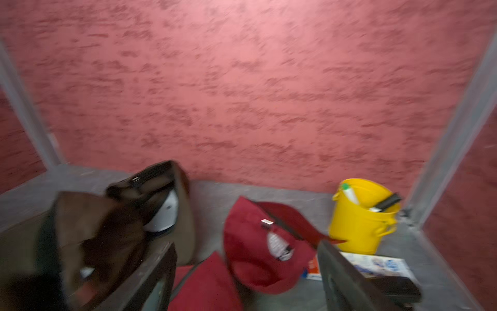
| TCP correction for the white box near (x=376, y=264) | 242 mm right, 231 mm down |
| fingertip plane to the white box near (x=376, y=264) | 142 mm |
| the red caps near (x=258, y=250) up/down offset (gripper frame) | 235 mm down |
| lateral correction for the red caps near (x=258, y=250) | right |
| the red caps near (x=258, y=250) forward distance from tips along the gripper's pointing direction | 170 mm |
